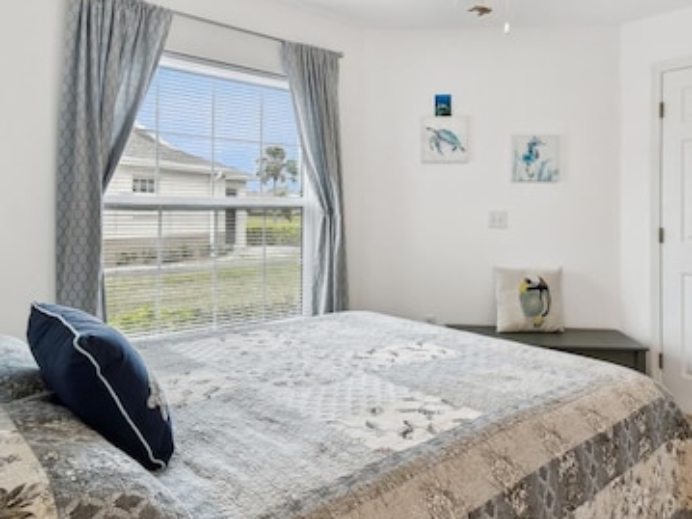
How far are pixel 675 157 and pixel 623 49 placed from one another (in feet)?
2.71

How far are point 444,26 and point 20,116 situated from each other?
8.63 feet

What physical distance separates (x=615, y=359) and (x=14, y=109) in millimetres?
3490

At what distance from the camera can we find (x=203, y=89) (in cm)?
307

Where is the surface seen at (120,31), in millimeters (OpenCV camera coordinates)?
(-1079, -1098, 2587)

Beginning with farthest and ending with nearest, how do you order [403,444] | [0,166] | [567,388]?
[0,166], [567,388], [403,444]

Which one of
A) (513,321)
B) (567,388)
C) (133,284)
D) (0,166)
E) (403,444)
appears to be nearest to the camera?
(403,444)

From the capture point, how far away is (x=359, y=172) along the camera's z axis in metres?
3.77

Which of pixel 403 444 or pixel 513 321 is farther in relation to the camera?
pixel 513 321

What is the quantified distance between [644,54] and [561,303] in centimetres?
172

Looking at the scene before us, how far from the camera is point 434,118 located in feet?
12.4

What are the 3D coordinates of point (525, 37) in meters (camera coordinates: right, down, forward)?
(1.25, -1.54, 3.65)

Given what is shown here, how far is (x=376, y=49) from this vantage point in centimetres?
373

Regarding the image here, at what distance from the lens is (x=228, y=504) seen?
3.49 feet

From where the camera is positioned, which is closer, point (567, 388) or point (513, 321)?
point (567, 388)

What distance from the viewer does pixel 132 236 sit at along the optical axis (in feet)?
9.45

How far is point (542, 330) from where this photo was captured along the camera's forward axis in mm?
3624

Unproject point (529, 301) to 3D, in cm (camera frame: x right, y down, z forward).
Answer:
(121, 27, 363)

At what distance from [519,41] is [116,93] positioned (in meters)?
2.63

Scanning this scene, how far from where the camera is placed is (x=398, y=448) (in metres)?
1.28

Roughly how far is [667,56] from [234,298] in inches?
122

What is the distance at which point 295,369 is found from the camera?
1.90 metres

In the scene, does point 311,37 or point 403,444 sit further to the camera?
point 311,37
